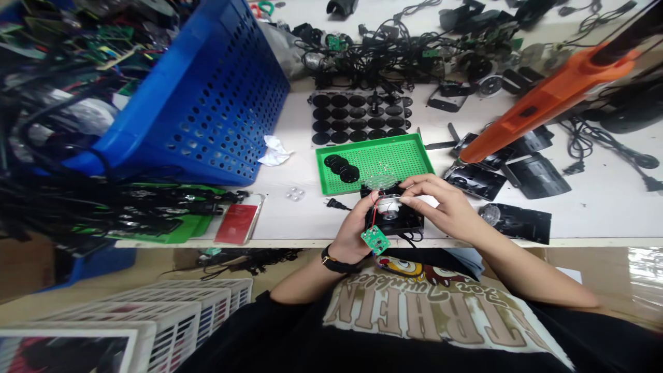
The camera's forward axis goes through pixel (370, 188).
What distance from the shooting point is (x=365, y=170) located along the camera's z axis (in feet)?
1.27

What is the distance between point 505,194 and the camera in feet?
1.21

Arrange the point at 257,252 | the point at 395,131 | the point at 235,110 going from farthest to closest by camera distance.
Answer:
1. the point at 257,252
2. the point at 395,131
3. the point at 235,110

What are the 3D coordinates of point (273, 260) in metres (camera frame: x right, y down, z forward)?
(-0.478, 0.472, 0.823)

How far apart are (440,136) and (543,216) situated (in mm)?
293

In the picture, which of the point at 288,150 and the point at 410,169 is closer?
the point at 410,169

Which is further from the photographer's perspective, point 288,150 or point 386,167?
point 288,150

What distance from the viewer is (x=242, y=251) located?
2.141ft

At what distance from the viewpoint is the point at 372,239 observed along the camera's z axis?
0.21 m

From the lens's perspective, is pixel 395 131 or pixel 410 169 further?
pixel 395 131

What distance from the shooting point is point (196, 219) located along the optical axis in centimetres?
33.0

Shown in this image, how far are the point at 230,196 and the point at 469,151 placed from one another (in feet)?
1.45

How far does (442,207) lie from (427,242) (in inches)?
6.46

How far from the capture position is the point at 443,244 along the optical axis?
0.33m

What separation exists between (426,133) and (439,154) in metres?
0.07

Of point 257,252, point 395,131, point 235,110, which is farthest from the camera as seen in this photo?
point 257,252

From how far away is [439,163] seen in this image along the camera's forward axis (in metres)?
0.39

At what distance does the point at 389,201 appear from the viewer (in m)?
0.25

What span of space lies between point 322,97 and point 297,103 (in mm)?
73

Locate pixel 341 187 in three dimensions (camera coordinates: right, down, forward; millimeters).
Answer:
(-65, -3, 383)

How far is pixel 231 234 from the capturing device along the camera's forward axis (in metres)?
0.42

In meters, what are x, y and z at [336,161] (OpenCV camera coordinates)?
(-0.082, -0.085, 0.400)

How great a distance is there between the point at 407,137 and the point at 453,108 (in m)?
0.17
